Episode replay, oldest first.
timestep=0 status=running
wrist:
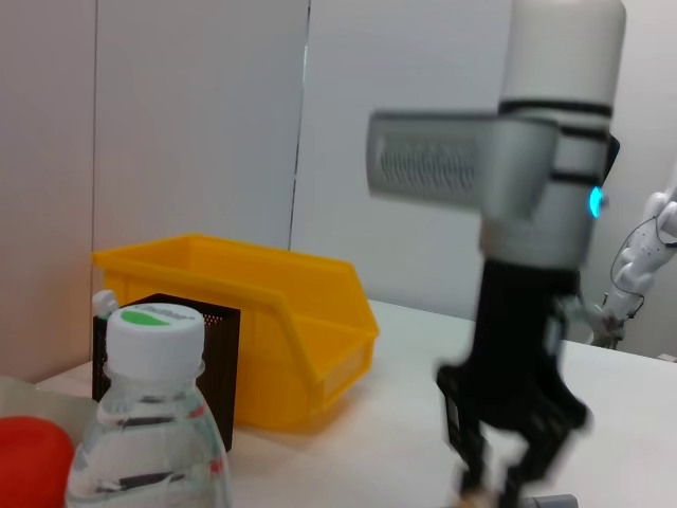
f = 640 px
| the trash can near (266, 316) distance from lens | 49.1 centimetres |
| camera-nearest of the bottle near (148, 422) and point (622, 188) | the bottle near (148, 422) |
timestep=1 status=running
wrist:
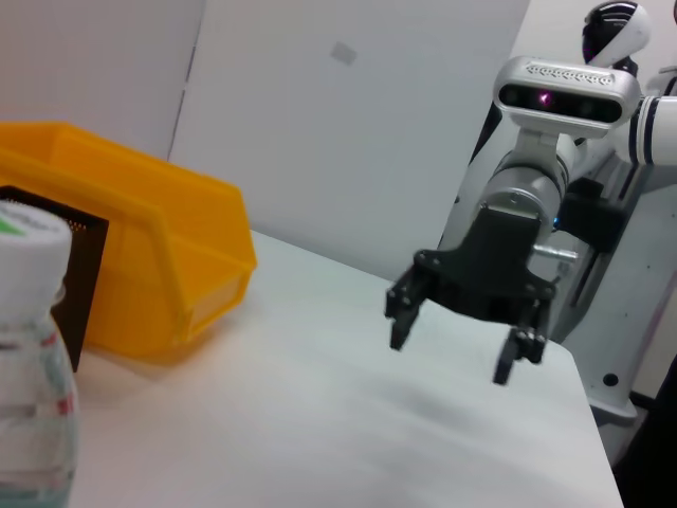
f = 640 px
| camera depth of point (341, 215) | 89.8 centimetres |
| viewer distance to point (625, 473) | 162.1 centimetres |
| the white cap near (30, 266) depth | 16.6 centimetres |
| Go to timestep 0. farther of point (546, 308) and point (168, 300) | point (168, 300) |
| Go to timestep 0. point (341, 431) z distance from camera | 53.4 centimetres |
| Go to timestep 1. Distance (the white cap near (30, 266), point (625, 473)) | 175.0 centimetres |
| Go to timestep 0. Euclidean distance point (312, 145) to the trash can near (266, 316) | 49.6 centimetres |
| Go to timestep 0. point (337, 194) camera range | 94.4 centimetres |
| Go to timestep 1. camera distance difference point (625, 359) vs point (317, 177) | 116.8 centimetres |
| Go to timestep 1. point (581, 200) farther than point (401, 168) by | 105.5 centimetres |
